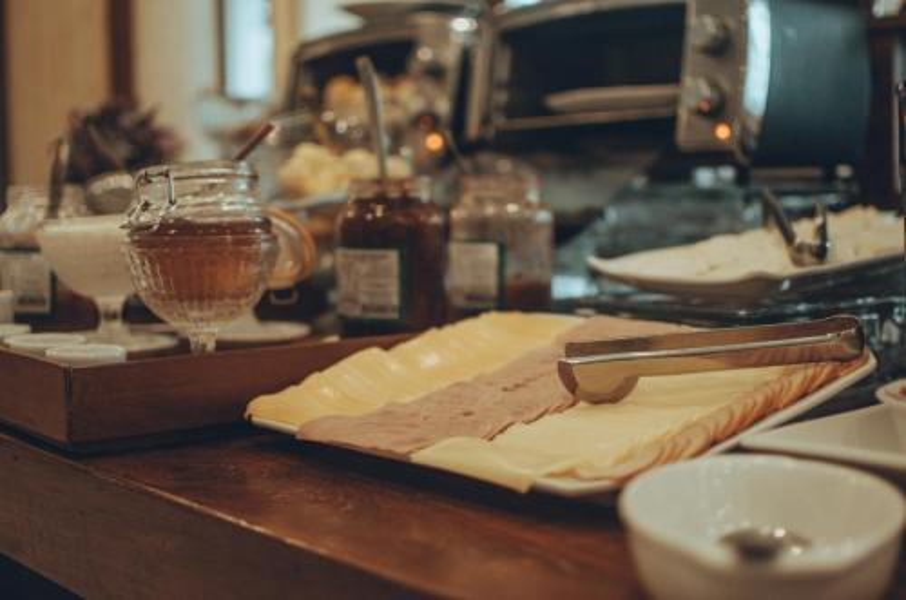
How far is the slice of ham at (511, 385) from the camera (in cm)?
77.5
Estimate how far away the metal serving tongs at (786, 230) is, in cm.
110.5
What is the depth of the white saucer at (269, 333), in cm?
110.1
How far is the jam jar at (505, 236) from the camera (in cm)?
125.0
